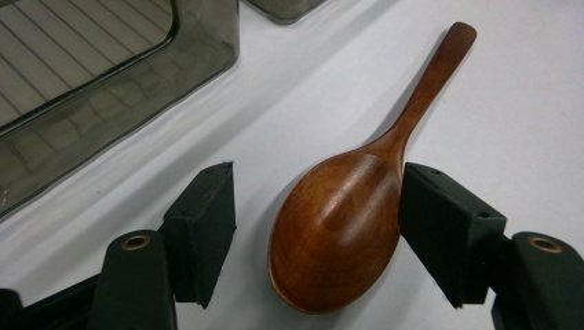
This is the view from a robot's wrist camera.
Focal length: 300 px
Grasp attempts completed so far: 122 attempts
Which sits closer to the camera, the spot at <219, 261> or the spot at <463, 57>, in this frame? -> the spot at <219, 261>
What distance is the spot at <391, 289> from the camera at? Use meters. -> 0.109 m
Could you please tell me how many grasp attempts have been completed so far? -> So far, 122 grasp attempts have been completed.
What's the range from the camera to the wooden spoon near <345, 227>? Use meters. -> 0.092 m
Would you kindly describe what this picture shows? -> A brown wooden spoon lies face down on a white surface between two black gripper fingers, with a translucent grey container at the upper left.
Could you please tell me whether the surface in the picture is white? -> Yes, the surface is white.
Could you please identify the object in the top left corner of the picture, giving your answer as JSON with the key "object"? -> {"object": "translucent grey container"}
